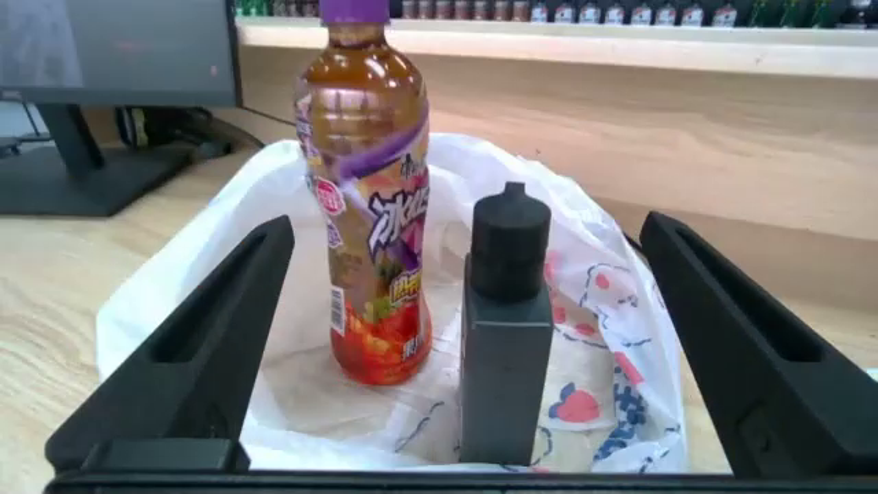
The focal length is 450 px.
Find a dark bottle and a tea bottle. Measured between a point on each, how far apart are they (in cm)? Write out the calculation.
Dark bottle: at (501, 343), depth: about 18.6 cm
Tea bottle: at (368, 206), depth: about 21.7 cm
Gap across the image: about 8.4 cm
Depth gap = 21.7 - 18.6 = 3.1 cm
Total distance = sqrt(gap across the image^2 + depth gap^2) = sqrt(8.4^2 + 3.1^2) = 9.0 cm
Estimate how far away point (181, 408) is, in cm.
6.7
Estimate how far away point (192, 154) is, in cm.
61.1
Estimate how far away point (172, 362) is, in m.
0.08
